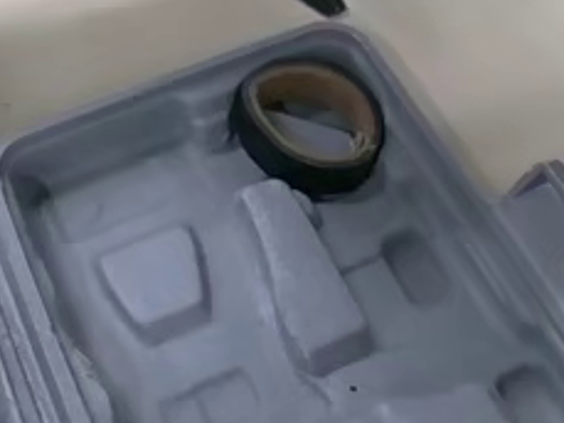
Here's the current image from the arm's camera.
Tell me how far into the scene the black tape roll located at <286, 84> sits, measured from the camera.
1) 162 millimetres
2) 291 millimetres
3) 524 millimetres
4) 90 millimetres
2
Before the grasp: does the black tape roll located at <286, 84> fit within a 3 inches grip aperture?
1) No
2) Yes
2
